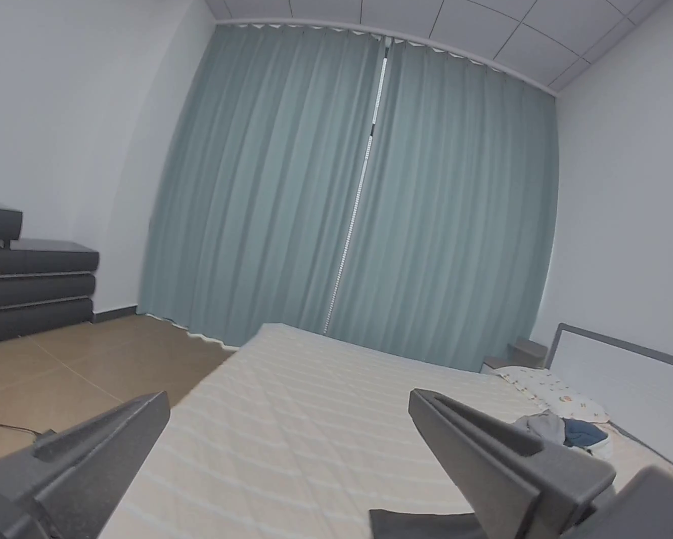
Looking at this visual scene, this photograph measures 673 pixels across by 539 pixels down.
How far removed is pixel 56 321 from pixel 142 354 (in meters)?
0.645

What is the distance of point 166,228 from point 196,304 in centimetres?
69.7

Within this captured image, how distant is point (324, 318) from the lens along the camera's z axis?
188.3cm

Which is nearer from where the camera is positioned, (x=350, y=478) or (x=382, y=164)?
(x=350, y=478)

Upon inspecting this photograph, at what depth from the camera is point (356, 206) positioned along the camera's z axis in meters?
1.877

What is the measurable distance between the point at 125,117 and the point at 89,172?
521 millimetres

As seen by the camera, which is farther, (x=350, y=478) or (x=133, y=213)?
(x=133, y=213)

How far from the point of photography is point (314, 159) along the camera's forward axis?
6.134 ft

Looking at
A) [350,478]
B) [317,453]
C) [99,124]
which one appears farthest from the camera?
[99,124]

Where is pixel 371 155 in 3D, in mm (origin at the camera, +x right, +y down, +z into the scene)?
(276, -840, 1873)

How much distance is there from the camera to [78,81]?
3.367 ft

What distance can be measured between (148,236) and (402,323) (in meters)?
2.180

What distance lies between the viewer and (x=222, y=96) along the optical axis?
6.094ft

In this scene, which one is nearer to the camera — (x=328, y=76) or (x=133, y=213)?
(x=133, y=213)

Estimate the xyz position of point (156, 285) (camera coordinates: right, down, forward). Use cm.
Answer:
(-150.7, 14.1, 188.4)

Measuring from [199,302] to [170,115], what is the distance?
162.5 centimetres

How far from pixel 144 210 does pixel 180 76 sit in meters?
1.227

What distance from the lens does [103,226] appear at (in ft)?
4.608

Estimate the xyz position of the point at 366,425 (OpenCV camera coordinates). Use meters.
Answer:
(0.106, 0.479, 0.749)

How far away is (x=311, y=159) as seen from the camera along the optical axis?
1.870 meters

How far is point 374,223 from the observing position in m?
1.877

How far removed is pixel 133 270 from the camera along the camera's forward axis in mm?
1772

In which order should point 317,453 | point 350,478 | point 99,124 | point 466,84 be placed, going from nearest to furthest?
point 350,478, point 317,453, point 99,124, point 466,84
